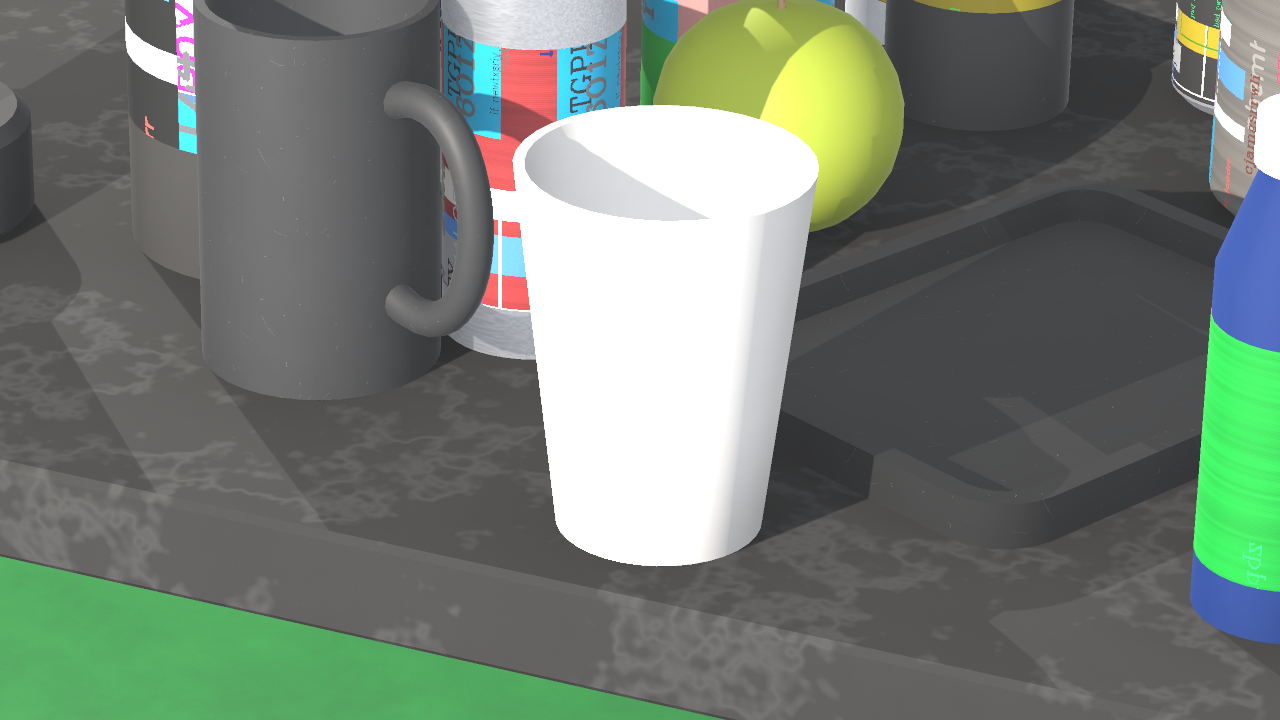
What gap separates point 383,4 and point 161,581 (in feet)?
0.586

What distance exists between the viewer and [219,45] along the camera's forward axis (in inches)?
50.43

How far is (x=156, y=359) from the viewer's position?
1337mm

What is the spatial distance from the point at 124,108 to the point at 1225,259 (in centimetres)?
45.7

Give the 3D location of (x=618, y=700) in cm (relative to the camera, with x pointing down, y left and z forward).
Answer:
(18.2, 1.1, 252.3)

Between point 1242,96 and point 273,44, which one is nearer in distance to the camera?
point 273,44

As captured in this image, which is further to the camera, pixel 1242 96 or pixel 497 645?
pixel 1242 96

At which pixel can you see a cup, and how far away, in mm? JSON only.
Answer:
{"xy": [662, 320], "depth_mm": 1190}

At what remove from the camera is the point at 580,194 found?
1.242 m

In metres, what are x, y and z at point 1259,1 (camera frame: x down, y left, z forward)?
(-0.106, -0.183, 1.393)

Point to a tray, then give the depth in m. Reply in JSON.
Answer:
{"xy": [1010, 364], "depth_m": 1.336}

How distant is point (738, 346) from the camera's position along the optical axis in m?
1.200

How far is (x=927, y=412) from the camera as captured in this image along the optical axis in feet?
4.289

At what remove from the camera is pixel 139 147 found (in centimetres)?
138.9

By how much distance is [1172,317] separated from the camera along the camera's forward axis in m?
1.366

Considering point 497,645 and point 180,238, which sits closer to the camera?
point 497,645

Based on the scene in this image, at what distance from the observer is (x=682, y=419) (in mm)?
1206

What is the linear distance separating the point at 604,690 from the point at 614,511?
0.047 m

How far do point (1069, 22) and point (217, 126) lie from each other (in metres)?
0.331
